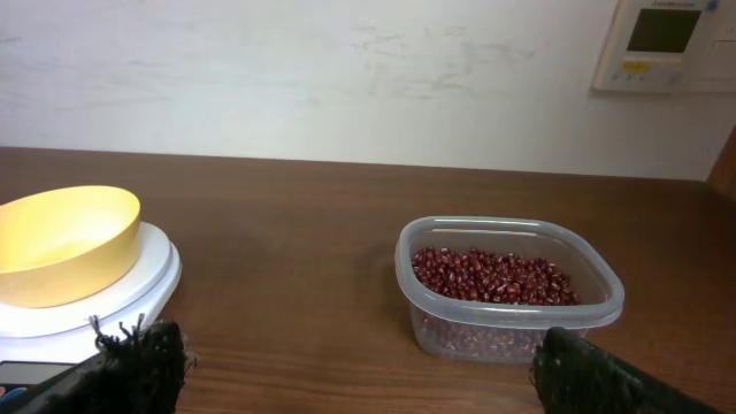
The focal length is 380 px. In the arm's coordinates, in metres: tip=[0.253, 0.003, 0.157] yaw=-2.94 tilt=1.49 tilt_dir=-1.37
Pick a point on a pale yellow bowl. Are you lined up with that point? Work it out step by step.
Pale yellow bowl: at (70, 243)
Spot straight below the gripper: below the picture
Gap right in the picture ~ -0.264 m
Gap up in the picture ~ 0.207 m
Picture right, in the arm's axes = (cos(yaw), sin(yaw)) = (cos(-2.94), sin(-2.94)) = (-0.980, -0.200)
Picture up, in the arm's axes = (-sin(yaw), cos(yaw)) = (0.200, -0.980)
Move = gap right * picture right + gap up * picture up = -0.264 * (-0.980, -0.200) + 0.207 * (0.200, -0.980) = (0.300, -0.150) m
Target = tip + move = (0.253, 0.003) + (0.300, -0.150) = (0.553, -0.147) m
Length of the move = sqrt(0.300**2 + (-0.150)**2) = 0.335 m
Lined up (within 0.02 m)? 0.335 >= 0.02, so no
